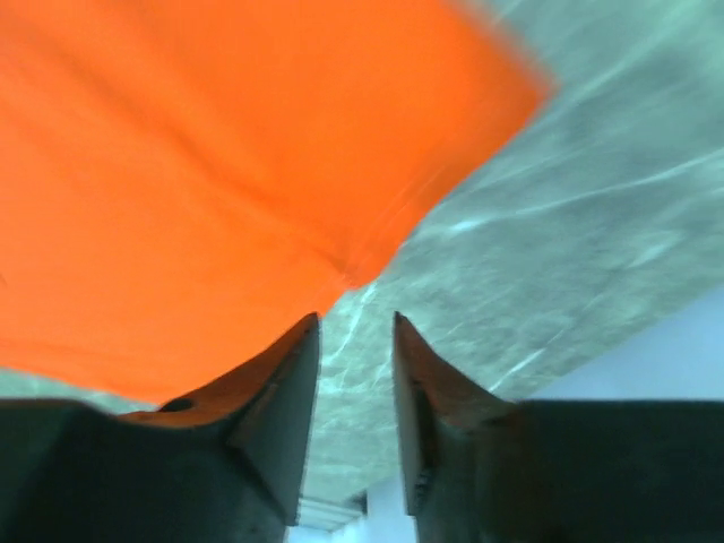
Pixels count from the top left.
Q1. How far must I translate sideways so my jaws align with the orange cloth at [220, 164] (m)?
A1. 0.061 meters to the left

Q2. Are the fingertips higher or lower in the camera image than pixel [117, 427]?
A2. higher

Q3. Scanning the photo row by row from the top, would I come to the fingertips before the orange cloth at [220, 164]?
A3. no

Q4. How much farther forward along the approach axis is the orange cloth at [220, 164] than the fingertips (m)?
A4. 0.076 meters

